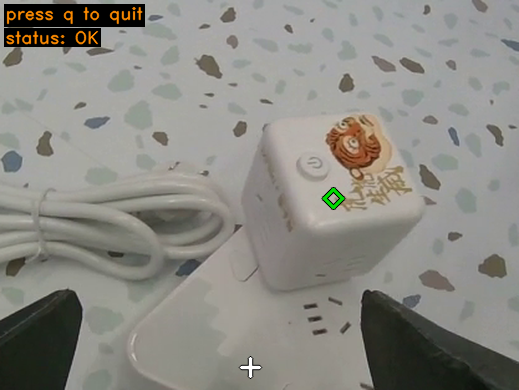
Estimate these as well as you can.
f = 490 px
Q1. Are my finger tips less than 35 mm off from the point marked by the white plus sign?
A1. No.

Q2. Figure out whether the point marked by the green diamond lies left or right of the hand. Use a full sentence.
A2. Relative to the end effector, the point marked by the green diamond falls on the right.

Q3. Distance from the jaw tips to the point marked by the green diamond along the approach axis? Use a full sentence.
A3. The approach depth from the fingertips to the point marked by the green diamond is about 47 mm.

